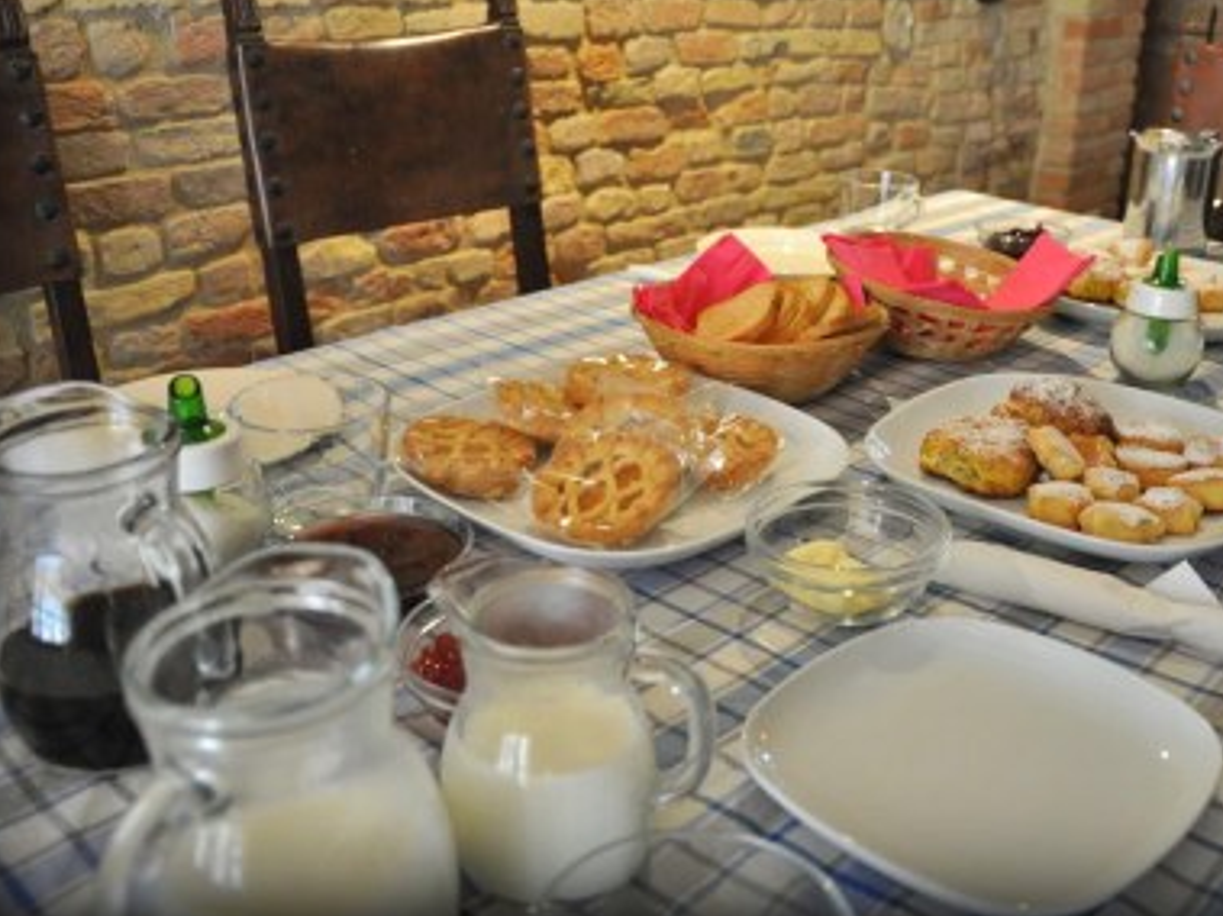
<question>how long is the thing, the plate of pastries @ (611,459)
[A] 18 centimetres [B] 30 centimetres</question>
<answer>B</answer>
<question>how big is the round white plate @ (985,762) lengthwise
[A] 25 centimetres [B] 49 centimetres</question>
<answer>A</answer>
